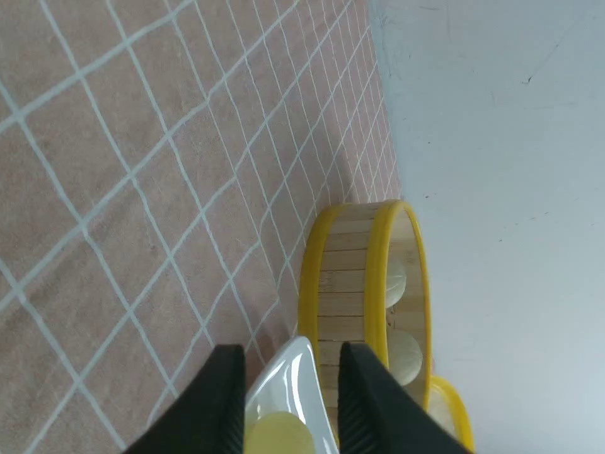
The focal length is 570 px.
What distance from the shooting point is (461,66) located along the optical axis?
29.63 inches

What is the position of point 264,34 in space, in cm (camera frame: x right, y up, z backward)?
(-2.7, 13.8, -40.9)

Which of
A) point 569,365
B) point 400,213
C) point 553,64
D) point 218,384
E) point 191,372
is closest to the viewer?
point 218,384

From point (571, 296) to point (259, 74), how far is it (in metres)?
0.713

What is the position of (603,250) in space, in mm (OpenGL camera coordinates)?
(432, -34, -845)

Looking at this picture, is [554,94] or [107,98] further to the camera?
[554,94]

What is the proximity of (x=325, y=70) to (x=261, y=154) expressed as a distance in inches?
7.53

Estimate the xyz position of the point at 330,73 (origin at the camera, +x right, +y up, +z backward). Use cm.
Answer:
(2.7, 14.9, -55.6)

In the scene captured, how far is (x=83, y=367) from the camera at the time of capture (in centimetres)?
21.7

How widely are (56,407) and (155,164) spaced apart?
119 mm

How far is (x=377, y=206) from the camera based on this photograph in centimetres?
47.9

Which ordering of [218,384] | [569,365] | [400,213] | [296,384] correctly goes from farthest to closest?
[569,365] → [400,213] → [296,384] → [218,384]

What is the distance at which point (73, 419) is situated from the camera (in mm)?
210

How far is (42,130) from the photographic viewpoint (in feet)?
0.674

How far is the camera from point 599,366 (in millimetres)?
963

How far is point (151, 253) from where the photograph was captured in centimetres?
26.2

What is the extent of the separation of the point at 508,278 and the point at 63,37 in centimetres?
83.2

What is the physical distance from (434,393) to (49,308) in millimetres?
615

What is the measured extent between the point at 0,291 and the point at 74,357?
0.043 meters

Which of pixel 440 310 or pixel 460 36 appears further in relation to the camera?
pixel 440 310

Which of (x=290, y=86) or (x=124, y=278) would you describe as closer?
(x=124, y=278)

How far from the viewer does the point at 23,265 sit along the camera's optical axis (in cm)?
19.2

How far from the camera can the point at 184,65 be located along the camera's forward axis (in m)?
0.301
